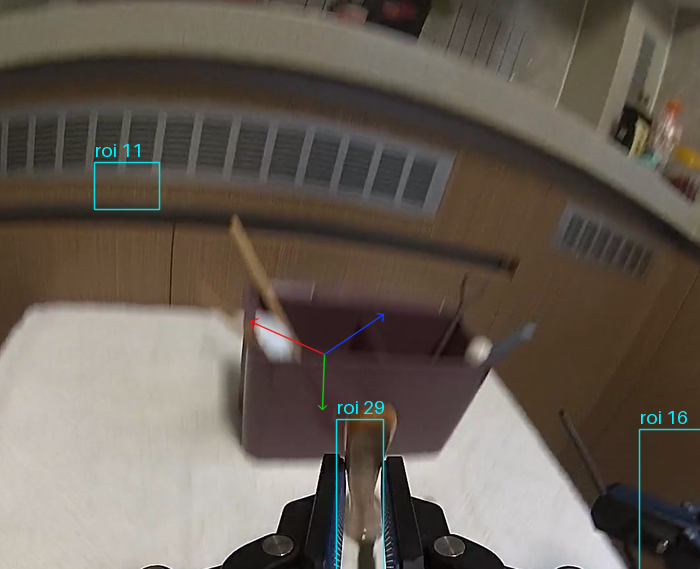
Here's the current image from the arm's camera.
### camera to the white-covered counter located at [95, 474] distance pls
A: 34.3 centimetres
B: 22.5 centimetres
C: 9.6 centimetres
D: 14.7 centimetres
B

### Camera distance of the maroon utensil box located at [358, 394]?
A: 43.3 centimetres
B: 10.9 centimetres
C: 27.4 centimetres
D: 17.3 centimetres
C

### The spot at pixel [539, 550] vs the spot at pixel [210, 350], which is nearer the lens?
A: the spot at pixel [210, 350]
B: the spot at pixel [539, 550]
B

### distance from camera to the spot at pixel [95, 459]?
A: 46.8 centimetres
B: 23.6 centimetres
B

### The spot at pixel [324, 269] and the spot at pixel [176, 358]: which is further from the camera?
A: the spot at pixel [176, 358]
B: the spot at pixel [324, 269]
B

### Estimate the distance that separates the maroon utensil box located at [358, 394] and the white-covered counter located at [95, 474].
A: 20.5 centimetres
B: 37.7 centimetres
A

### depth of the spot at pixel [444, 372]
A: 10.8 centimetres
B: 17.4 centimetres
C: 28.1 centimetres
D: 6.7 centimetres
C

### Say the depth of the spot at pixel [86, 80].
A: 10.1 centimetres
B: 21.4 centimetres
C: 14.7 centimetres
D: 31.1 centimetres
D

